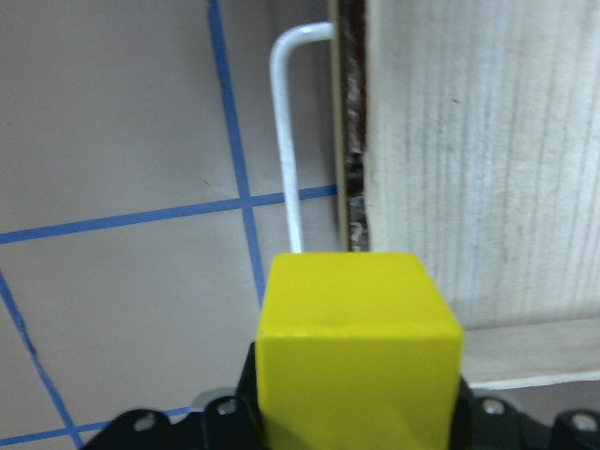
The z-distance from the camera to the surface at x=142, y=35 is 0.335 m.
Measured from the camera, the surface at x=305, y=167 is 0.381 m away.
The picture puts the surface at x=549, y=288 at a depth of 0.322 m.
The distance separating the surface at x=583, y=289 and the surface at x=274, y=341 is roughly 0.309 m.
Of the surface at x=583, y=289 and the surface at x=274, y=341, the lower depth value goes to the surface at x=274, y=341.
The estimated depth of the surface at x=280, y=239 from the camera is 0.411 m.
